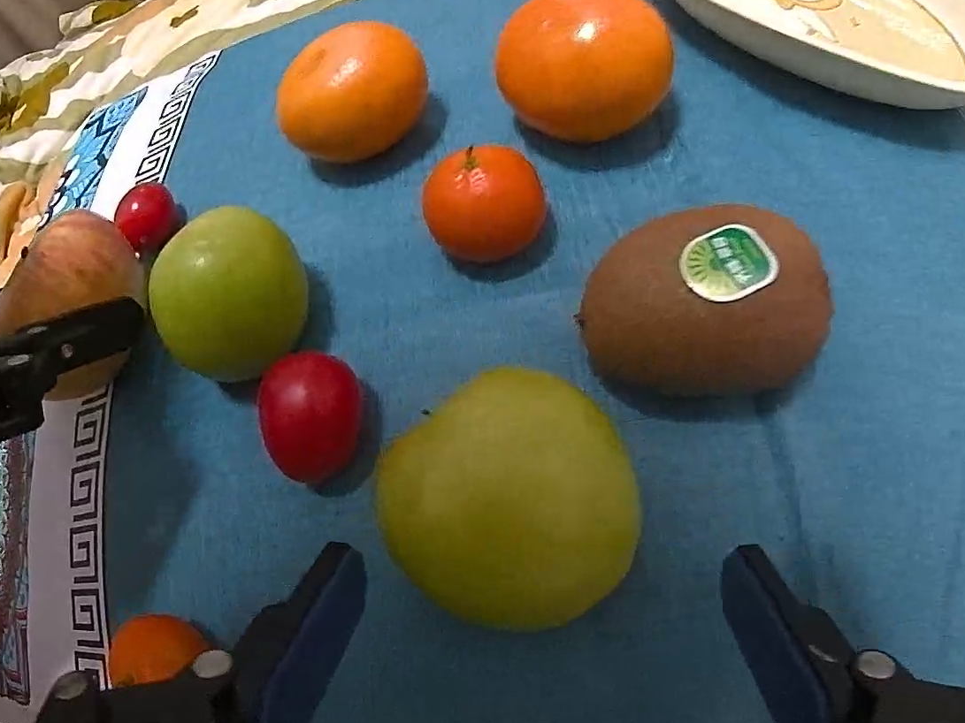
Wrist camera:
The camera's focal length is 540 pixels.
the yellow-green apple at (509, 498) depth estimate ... 9 cm
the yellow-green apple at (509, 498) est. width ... 5 cm
